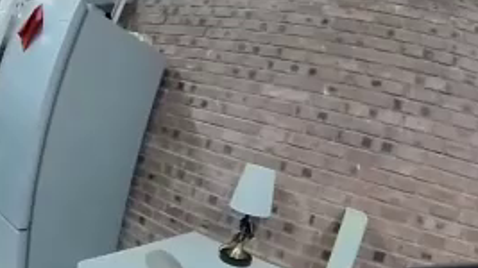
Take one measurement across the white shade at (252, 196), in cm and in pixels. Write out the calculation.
True span ≈ 18.0 cm
Opposite edges: (248, 215), (260, 166)
Span in pixels = √((260 - 248)² + (215 - 166)²) = 50 px
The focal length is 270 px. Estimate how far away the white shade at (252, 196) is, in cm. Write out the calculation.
Distance from the camera = focal length × true span / span in pixels = 270 × 18.0 / 50 = 97.2 cm
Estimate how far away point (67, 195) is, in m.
0.896
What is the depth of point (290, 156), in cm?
110.9
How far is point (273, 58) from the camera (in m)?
1.176
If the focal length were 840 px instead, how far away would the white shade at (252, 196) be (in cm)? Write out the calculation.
Distance from the camera = focal length × true span / span in pixels = 840 × 18.0 / 50 = 302.4 cm
